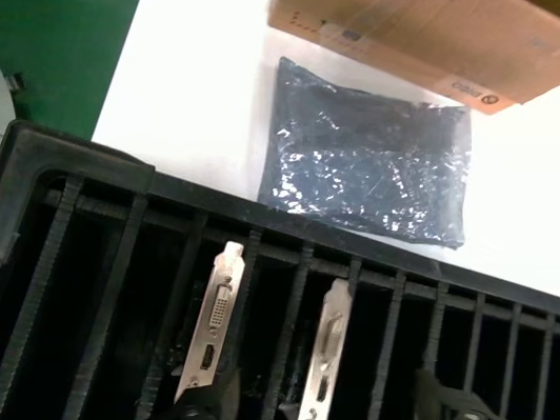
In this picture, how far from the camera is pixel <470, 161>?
17.8 in

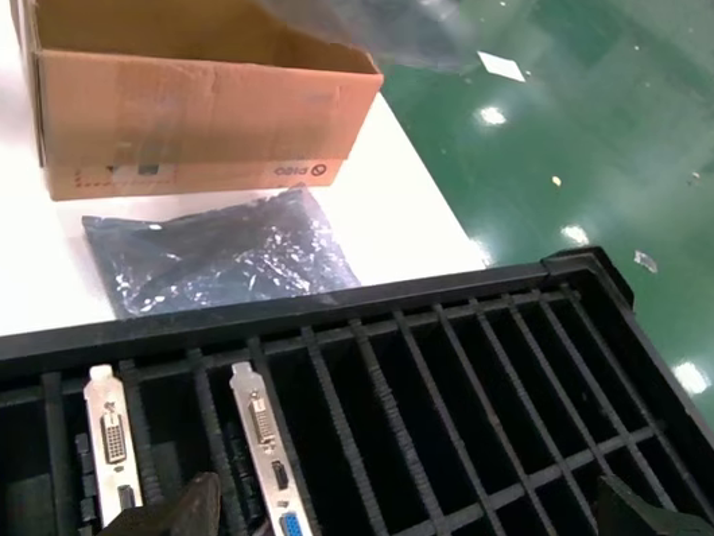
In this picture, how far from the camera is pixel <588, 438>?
15.0 in

